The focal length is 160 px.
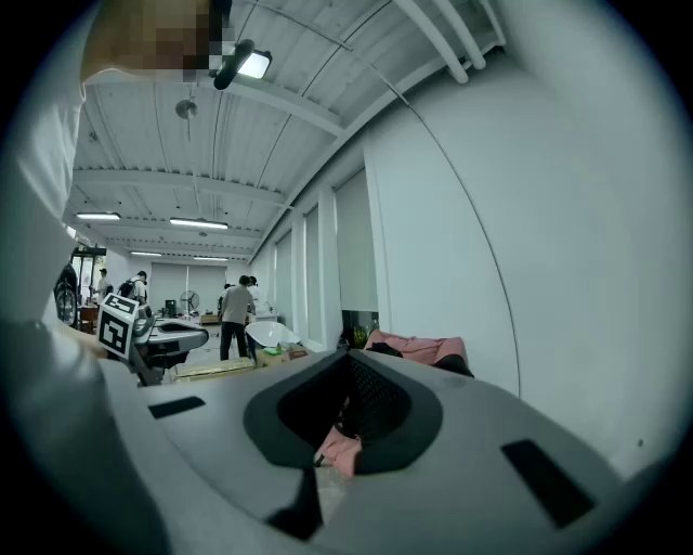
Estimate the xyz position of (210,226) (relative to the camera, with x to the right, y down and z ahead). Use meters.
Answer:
(-3.046, -1.000, 2.933)

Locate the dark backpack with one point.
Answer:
(384, 350)

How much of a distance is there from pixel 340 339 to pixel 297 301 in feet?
4.073

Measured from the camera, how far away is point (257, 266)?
505.9 centimetres

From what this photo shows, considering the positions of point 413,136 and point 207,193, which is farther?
point 207,193

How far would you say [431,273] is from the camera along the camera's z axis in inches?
38.23

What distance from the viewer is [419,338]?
0.979m

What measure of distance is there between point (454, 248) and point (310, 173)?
2102mm

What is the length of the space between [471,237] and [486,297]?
34.0 cm

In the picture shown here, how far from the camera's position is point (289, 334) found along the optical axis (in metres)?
2.681

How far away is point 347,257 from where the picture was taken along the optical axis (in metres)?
1.976

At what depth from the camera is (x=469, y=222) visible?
791mm

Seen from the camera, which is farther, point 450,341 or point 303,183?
point 303,183

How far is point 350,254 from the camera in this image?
192.8 cm

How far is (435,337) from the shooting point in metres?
0.911

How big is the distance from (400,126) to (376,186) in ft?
2.075

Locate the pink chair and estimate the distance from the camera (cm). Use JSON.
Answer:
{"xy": [423, 348], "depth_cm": 88.7}

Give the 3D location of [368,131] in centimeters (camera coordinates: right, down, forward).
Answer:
(23.1, -151.9, 145.4)
